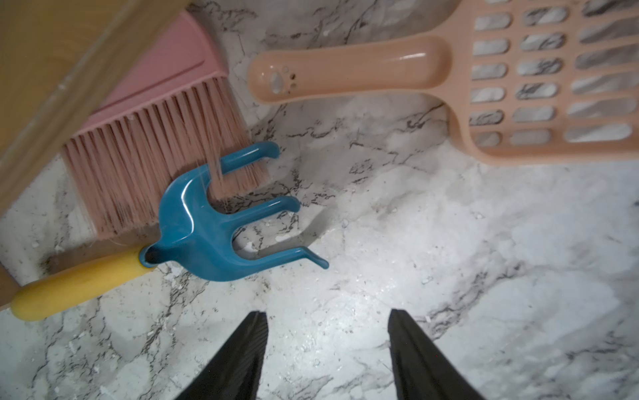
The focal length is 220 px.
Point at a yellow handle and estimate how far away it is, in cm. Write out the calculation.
Position in the image: (65, 289)
Edges: (74, 266), (87, 300)
Size in pixels = √((87 − 74)² + (300 − 266)²) = 36 px
Real size ≈ 2.2 cm
Depth = focal length × real size ÷ size in pixels = 220 × 2.2 ÷ 36 = 13.4 cm
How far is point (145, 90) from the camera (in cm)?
12.7
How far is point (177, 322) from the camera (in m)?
0.165
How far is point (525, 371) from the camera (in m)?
0.144
